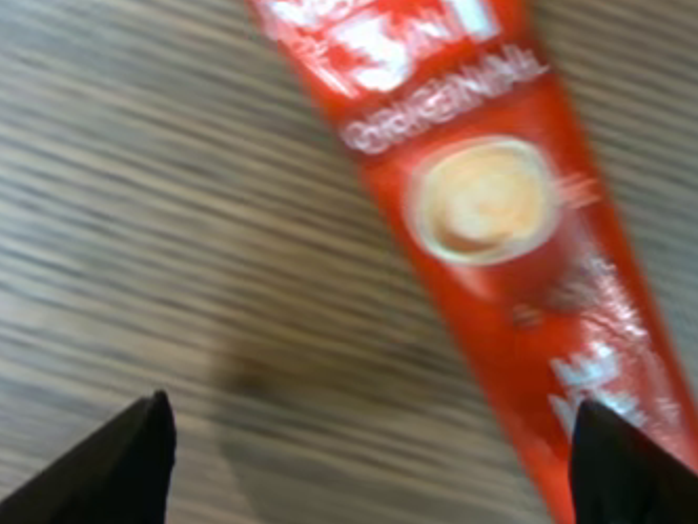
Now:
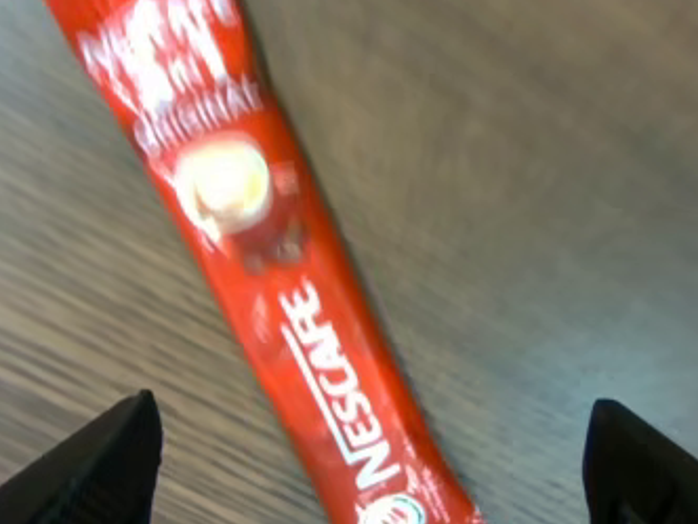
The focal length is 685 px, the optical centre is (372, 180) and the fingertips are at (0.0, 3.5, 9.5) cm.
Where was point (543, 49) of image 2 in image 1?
out of view
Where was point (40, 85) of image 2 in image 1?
[240, 68]
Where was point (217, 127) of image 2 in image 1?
[472, 109]
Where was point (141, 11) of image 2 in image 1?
out of view
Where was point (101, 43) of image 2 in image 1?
out of view
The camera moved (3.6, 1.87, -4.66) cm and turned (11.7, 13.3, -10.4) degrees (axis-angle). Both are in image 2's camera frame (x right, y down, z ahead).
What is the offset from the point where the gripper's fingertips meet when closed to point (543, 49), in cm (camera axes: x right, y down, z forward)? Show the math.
Same point in image 1: out of view, so can't triangulate
Depth by eye ≈ 15.8 cm
Right of the camera = (x - centre x) * depth / focal length = (543 - 372) * 15.8 / 685 = 3.9 cm
Down from the camera = (y - centre y) * depth / focal length = (49 - 180) * 15.8 / 685 = -3.0 cm
Offset = (right, down, depth) - fingertips = (3.9, -3.0, 15.8) - (0.0, 3.5, 9.5) = (3.9, -6.5, 6.3) cm
Between the fingers? no
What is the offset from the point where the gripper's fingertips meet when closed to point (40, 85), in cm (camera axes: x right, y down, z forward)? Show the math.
Same point in image 1: (240, 68)
Lens distortion: small
Without the rotation = (240, 68) rotated by (-11.7, -13.3, 10.4) degrees = (80, 168)
Parallax in y = 168 - 85 = 83 px
Pixels from centre = 168 - 180 = -12 px
Depth = (focal length * move down - pixels from centre * move ahead) / parallax = (685 * 1.87 - (-12) * (-4.66)) / 83 = (1280.95 - 55.92) / 83 = 1225.03 / 83 = 14.8 cm
Right of the camera = (x - centre x) * depth / focal length = (40 - 372) * 14.8 / 685 = -7.2 cm
Down from the camera = (y - centre y) * depth / focal length = (85 - 180) * 14.8 / 685 = -2.1 cm
Offset = (right, down, depth) - fingertips = (-7.2, -2.1, 14.8) - (0.0, 3.5, 9.5) = (-7.2, -5.6, 5.3) cm
Between the fingers? no
